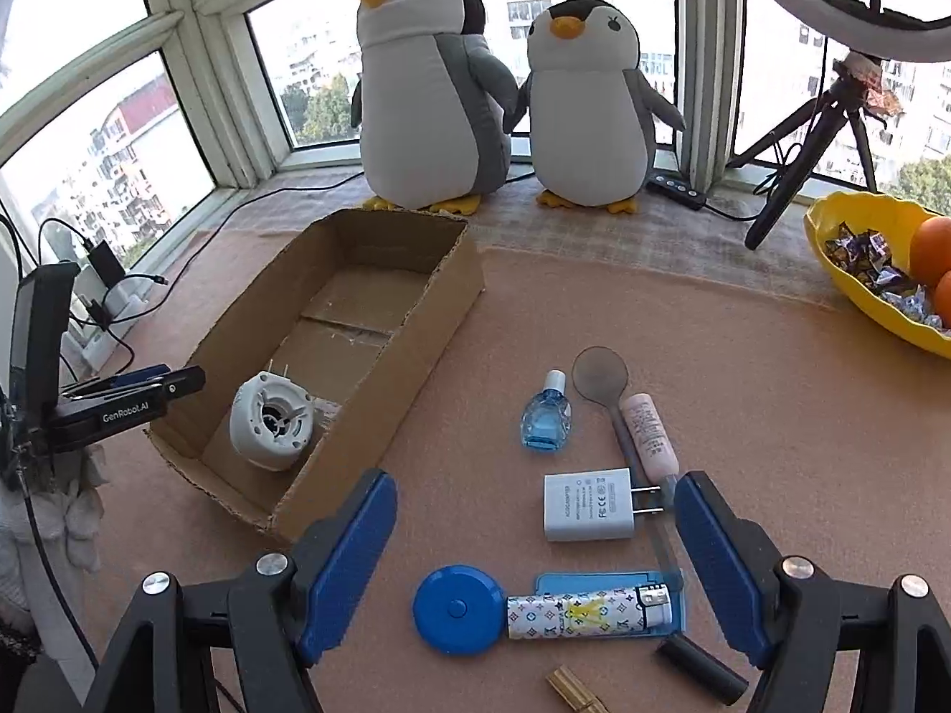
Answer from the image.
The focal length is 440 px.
Which half of the picture (left or right) would you mask so that the part of the yellow dish at (883, 214) stays visible? Answer in JSON.
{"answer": "left"}
If the robot kept only the left half of the image, would the part of the yellow dish at (883, 214) still be visible? Answer in JSON.
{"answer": "no"}
